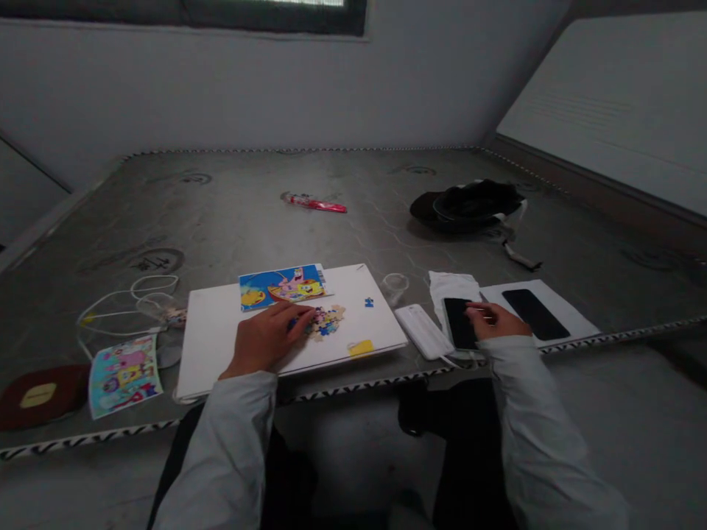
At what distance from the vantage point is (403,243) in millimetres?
743

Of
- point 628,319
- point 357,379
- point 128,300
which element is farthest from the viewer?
point 628,319

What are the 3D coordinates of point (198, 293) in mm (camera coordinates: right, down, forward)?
(-287, 70, 412)

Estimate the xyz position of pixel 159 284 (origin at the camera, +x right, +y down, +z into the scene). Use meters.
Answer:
(-0.483, 0.064, 0.553)

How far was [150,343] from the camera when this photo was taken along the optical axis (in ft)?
1.50

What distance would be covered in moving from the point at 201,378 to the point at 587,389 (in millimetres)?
1575

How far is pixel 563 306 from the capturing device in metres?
0.59

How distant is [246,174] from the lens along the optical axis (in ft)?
3.42

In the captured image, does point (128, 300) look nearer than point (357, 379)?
No

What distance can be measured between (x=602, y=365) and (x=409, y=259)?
3.877 ft

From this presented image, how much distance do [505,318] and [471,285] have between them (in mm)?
293

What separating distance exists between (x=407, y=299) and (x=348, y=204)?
0.55 metres

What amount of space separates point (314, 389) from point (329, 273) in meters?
0.29

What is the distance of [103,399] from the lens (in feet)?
1.25

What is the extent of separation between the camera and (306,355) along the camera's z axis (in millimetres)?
348

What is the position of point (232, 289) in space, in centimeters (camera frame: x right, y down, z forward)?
(-22.6, 6.1, 42.1)

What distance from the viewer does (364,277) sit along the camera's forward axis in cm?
46.4

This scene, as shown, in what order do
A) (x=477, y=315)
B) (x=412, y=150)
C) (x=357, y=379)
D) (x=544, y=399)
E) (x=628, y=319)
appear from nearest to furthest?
(x=544, y=399) < (x=477, y=315) < (x=357, y=379) < (x=628, y=319) < (x=412, y=150)

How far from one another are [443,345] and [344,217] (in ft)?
2.02

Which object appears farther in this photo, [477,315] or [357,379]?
[357,379]

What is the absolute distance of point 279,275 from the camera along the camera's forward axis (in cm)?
45.0

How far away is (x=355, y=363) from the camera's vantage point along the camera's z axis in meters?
0.46

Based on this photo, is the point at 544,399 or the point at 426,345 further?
the point at 426,345
